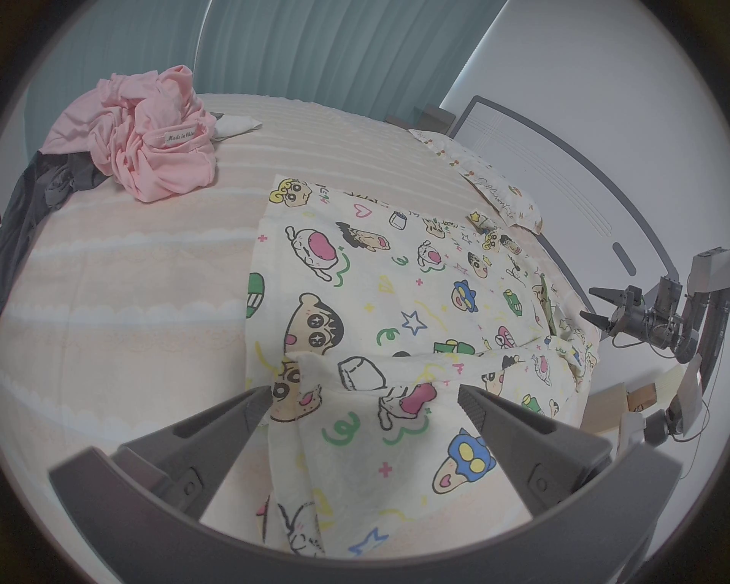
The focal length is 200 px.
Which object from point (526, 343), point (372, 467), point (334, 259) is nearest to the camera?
point (372, 467)

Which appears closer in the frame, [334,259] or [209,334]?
[209,334]

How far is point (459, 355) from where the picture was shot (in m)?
0.142

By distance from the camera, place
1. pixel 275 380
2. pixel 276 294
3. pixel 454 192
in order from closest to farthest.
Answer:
pixel 275 380, pixel 276 294, pixel 454 192

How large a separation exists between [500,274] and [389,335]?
0.889 feet

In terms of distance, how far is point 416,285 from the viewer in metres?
0.198

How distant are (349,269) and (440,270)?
11.3 centimetres

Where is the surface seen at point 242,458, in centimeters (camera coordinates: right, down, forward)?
(-6.5, 8.9, 7.4)

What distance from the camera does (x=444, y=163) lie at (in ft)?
2.295

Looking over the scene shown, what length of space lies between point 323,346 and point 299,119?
638 mm

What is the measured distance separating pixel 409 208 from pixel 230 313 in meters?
0.288

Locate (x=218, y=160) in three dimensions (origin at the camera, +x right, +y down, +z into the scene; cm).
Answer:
(-21.2, -19.1, 21.2)

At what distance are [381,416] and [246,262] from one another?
14.7 cm

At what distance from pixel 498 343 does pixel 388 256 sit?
16.5cm

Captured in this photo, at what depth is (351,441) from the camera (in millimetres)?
88

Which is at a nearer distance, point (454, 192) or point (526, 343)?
point (526, 343)

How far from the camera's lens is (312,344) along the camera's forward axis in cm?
12.5

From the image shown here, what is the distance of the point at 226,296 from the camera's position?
0.403 ft

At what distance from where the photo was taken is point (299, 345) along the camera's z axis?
0.122 metres

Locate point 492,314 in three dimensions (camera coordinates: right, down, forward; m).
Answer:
(0.165, 0.029, 0.225)

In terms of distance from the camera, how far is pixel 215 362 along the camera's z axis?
0.098 m

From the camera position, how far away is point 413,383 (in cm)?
11.5

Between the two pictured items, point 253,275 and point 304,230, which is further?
point 304,230
